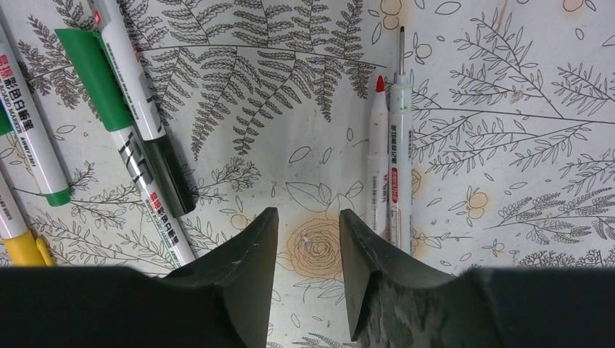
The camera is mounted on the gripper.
Prompt: Is the spot at pixel (494,77) farther from the camera than the spot at pixel (545,180), or is it the other way around?
A) the spot at pixel (494,77) B) the spot at pixel (545,180)
Response: B)

Prompt: Tell me how far into the scene the spot at pixel (117,65) sits, measured from the camera.
A) 58 millimeters B) 266 millimeters C) 124 millimeters D) 27 millimeters
Response: C)

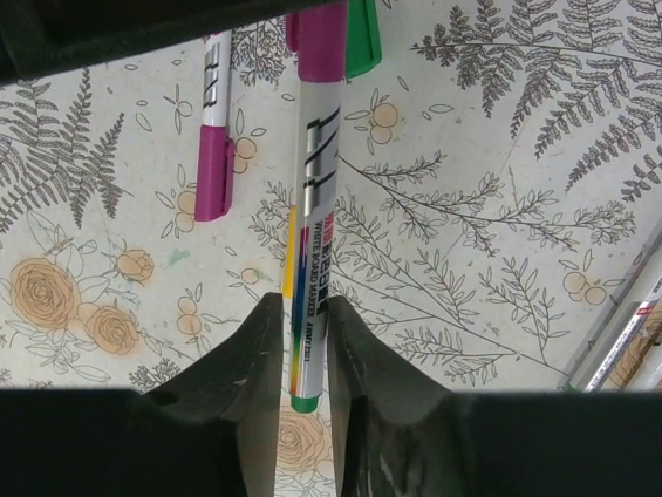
Prompt: Is the spot at pixel (143,369) farther from the camera than the spot at pixel (125,103), or is it the other way around?
A) the spot at pixel (125,103) B) the spot at pixel (143,369)
Response: B)

Prompt: Tell me how far into the scene the spot at pixel (271,162) sits, measured from the camera.
A) 218 millimeters B) 443 millimeters C) 53 millimeters D) 107 millimeters
Response: A)

